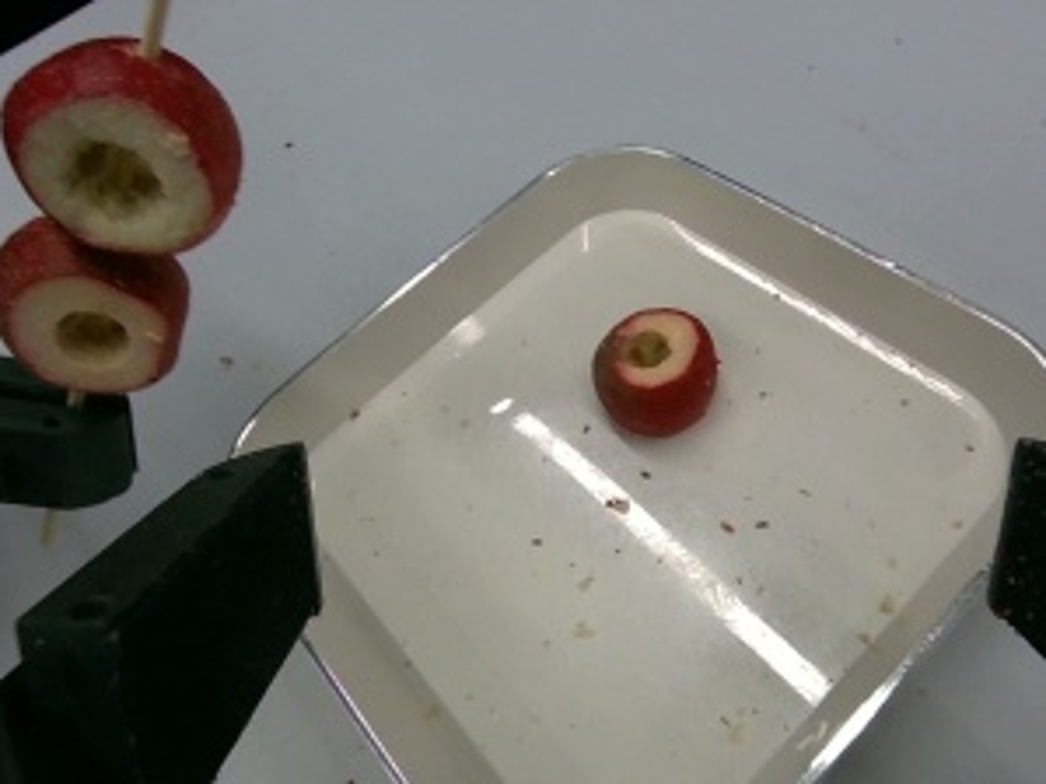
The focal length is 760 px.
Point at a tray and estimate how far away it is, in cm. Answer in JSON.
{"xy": [631, 614], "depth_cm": 16.1}
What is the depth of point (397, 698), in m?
0.162
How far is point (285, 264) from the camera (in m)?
0.251
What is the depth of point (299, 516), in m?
0.086
